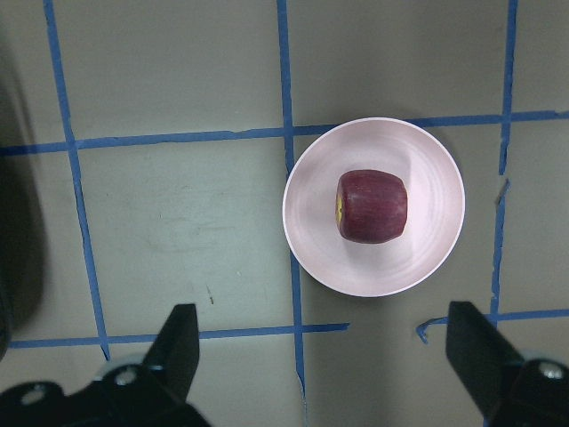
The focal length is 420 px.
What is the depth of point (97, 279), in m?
0.494
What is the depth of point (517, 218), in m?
0.482
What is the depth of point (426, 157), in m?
0.452
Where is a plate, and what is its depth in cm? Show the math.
Position in the image: (389, 146)
Edges: (283, 207), (464, 207)
Apparent size = 464 - 283 = 181 px
Real size: about 19.7 cm
Depth = focal length * real size / apparent size = 420 * 19.7 / 181 = 45.7 cm
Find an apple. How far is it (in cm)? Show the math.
Position in the image: (370, 196)
Edges: (371, 170), (371, 243)
Apparent size = 243 - 170 = 73 px
Real size: about 7.2 cm
Depth = focal length * real size / apparent size = 420 * 7.2 / 73 = 41.4 cm
